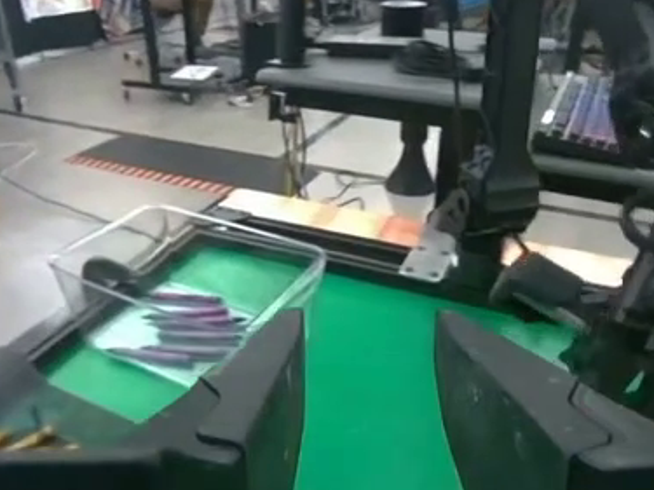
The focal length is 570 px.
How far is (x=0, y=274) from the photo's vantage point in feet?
7.552

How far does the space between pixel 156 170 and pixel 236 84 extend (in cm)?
148.2

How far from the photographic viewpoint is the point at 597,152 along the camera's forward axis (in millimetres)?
847

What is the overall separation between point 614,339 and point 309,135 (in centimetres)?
348.7

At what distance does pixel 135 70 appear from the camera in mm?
4957

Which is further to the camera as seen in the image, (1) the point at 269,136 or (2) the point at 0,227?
(1) the point at 269,136

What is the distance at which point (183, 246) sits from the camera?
74.1cm

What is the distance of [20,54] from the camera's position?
5238 millimetres

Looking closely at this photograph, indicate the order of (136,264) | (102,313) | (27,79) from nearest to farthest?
1. (102,313)
2. (136,264)
3. (27,79)

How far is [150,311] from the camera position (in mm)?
622

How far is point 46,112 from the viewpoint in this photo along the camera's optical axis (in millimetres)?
4148

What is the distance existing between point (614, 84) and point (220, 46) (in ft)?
16.492

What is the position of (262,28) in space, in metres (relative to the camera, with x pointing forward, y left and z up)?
(4.029, 0.466, 1.558)

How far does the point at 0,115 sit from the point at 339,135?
253.4cm

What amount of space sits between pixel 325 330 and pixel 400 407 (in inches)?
5.11

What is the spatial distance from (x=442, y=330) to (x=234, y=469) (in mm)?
57

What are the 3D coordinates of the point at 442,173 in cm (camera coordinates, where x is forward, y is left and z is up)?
(97.4, -19.7, 12.3)

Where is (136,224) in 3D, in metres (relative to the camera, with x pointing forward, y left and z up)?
(0.654, 0.222, 0.025)

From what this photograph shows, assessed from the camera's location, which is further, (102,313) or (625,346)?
(102,313)

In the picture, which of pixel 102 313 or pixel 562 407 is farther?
pixel 102 313

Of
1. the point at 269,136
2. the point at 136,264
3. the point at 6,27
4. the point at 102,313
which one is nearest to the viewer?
the point at 102,313

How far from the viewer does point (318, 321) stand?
2.040ft

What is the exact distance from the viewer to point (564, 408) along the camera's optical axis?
0.222ft
